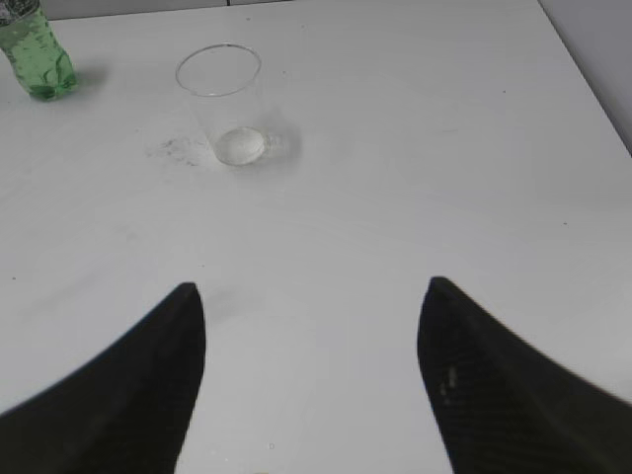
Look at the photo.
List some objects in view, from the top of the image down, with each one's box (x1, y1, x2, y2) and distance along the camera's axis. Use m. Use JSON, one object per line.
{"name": "green bottle", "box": [0, 0, 77, 101], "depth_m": 0.521}
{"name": "clear plastic cup", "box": [176, 43, 269, 166], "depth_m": 0.455}

